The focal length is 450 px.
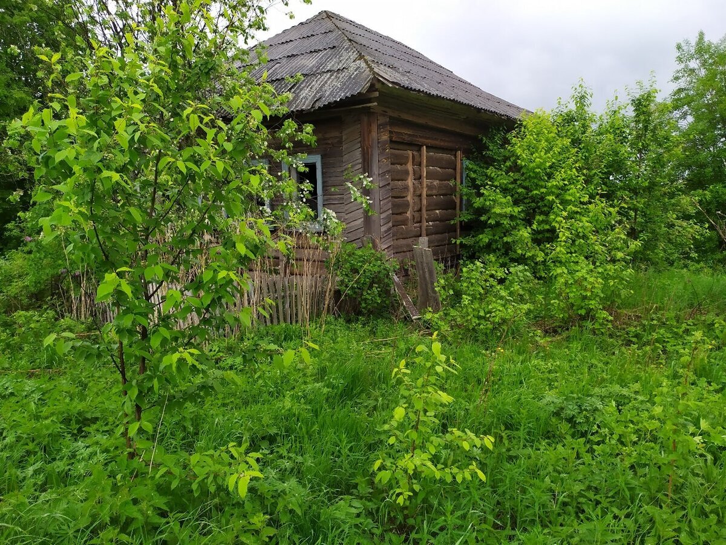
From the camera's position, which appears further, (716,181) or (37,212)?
(716,181)

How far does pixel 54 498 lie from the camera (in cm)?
205

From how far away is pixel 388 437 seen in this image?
2.68 meters

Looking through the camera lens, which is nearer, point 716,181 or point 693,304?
point 693,304

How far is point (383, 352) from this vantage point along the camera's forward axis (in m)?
4.26

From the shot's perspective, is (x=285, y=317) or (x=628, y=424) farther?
(x=285, y=317)

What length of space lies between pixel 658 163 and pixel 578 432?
8695mm

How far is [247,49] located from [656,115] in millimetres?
8549

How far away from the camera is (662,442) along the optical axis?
2.69m

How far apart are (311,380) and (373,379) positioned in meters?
0.51

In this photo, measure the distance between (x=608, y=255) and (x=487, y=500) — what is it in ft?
16.6

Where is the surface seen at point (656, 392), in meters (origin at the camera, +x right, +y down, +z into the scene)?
(2.05, 0.84, 3.12)

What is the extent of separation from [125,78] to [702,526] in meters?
3.21

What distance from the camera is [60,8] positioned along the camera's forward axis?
244 inches

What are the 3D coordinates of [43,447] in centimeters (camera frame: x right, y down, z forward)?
(-190, 104, 267)

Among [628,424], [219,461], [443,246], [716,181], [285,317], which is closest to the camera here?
[219,461]

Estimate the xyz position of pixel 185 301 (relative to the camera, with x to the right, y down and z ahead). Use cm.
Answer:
(-74, 12, 186)

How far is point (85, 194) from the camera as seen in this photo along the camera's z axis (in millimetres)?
1739

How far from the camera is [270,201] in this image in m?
7.82

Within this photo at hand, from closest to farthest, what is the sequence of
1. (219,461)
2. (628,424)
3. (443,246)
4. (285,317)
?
(219,461) < (628,424) < (285,317) < (443,246)

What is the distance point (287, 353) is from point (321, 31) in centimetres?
883

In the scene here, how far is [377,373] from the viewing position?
3691 mm

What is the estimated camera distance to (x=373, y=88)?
245 inches
